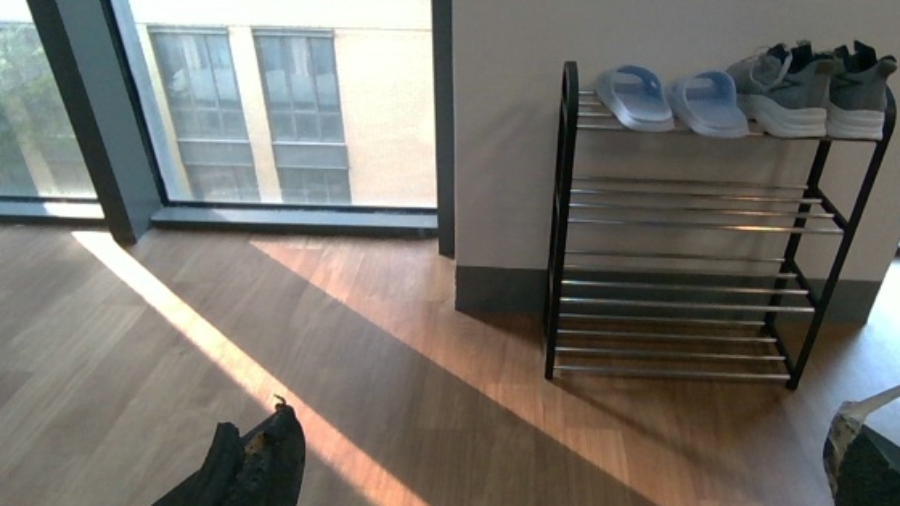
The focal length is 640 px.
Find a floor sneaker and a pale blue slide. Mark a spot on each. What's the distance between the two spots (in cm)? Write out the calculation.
Floor sneaker: pixel (857, 105), depth ≈ 88.3 cm
Pale blue slide: pixel (627, 89), depth ≈ 98.0 cm
Gap in the image plane ≈ 30.6 cm
Depth gap = 98.0 - 88.3 = 9.7 cm
Distance = √(gap in the image plane² + depth gap²) = √(30.6² + 9.7²) = 32.1 cm
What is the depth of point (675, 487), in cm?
96.7
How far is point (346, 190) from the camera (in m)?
1.714
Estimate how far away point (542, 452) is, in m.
1.025
